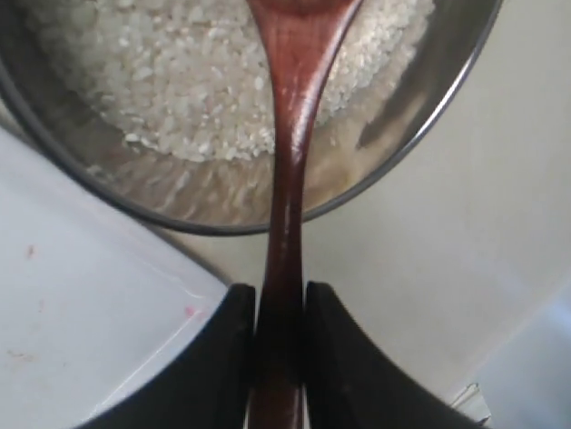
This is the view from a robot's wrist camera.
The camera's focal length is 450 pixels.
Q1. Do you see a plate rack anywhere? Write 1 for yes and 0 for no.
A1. 0

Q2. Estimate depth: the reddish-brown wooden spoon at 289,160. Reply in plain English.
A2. The camera sees the reddish-brown wooden spoon at 289,160 at a depth of 0.099 m.

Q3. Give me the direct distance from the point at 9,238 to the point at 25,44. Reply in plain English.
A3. The estimated distance from the point at 25,44 to the point at 9,238 is 0.087 m.

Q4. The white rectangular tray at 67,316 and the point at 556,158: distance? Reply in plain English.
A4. In the real scene, the white rectangular tray at 67,316 and the point at 556,158 are separated by 0.366 m, point to point.

